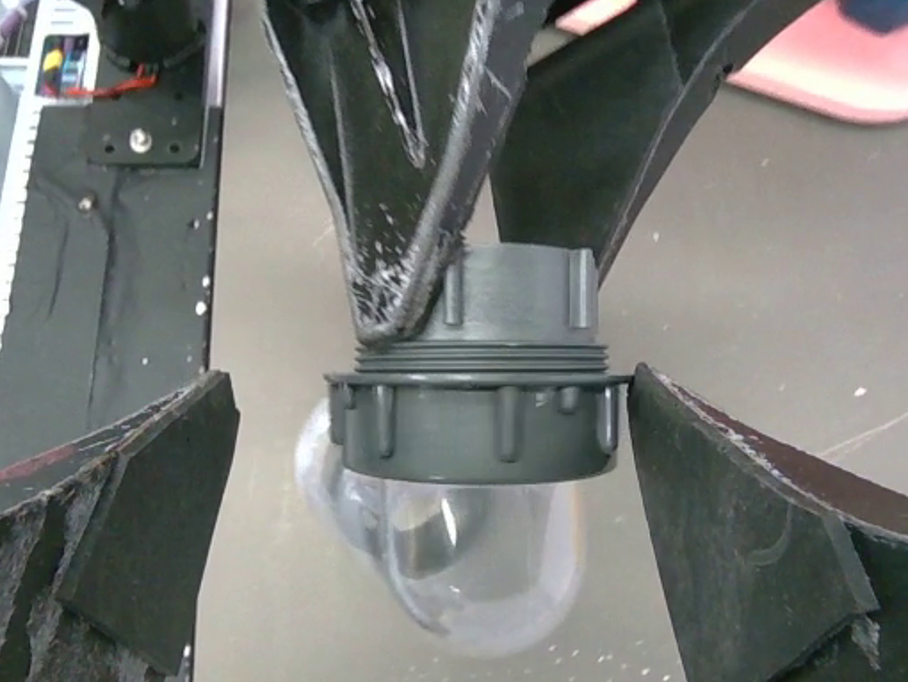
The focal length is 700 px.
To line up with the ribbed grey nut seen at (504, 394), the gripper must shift right.
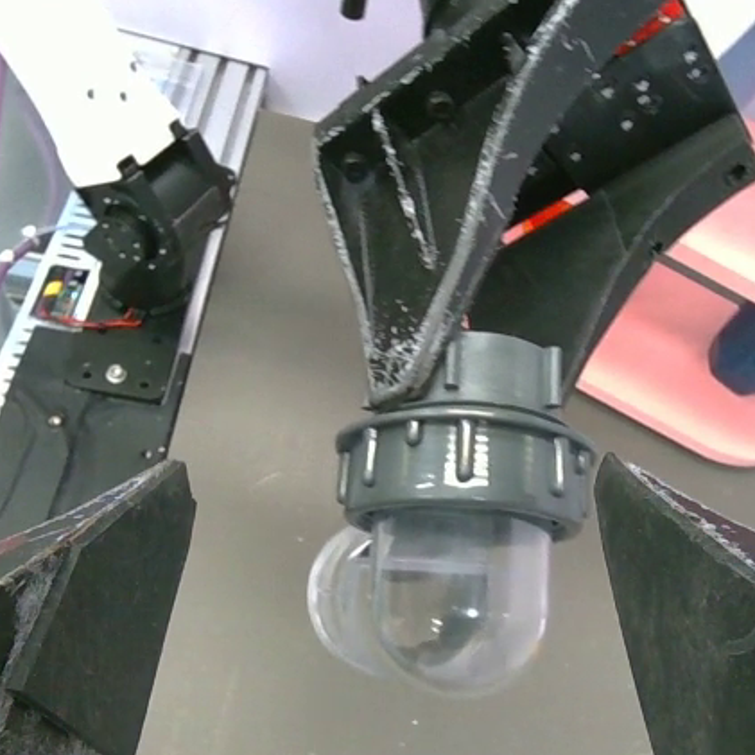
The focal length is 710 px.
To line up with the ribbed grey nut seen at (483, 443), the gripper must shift right.
